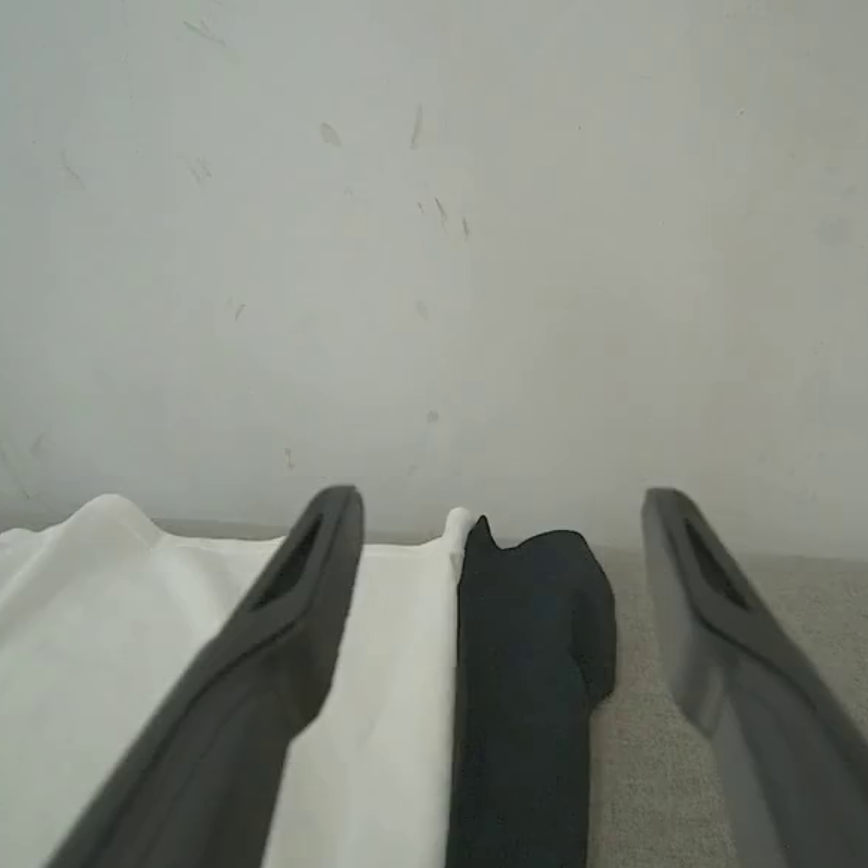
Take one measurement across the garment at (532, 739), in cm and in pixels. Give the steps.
Real span ≈ 5.2 cm
Opposite edges: (457, 735), (588, 743)
Span in the image = √((588 − 457)² + (743 − 735)²) = 131 px
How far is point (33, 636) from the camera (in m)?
0.354
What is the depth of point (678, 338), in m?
0.554
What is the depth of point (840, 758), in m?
0.066
